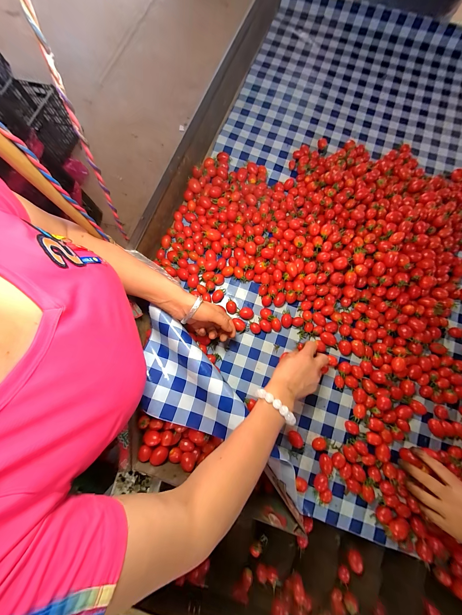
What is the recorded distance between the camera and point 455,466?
42.2 cm

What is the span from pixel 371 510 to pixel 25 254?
2.295 feet

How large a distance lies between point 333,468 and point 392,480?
0.11 meters

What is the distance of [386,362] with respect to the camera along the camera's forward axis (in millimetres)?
464

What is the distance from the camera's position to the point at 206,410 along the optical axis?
0.38 meters

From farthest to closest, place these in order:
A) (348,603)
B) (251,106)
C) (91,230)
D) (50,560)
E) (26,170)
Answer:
1. (251,106)
2. (348,603)
3. (91,230)
4. (26,170)
5. (50,560)

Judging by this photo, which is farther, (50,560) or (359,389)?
(359,389)

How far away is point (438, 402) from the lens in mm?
450

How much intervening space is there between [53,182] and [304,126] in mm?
672

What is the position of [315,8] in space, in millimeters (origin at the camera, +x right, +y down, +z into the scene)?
(280, -995, 695)

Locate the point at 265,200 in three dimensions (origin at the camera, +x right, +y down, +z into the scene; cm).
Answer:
(8.7, -27.1, 52.5)

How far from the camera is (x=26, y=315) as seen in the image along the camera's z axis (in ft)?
0.60

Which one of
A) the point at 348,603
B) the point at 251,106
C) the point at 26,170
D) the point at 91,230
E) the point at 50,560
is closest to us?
the point at 50,560

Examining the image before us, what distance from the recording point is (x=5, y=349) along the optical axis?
16.3 centimetres

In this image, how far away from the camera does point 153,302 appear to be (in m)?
0.38

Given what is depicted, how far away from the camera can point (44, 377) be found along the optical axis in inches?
7.25

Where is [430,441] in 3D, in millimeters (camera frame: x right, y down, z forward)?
(425, 285, 444)

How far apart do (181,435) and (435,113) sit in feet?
3.64

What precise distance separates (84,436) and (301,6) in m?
1.29

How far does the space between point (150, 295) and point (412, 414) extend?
1.972 feet

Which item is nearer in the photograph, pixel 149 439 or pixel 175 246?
pixel 149 439

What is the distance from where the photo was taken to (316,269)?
48.1cm

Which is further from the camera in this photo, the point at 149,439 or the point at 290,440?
the point at 290,440
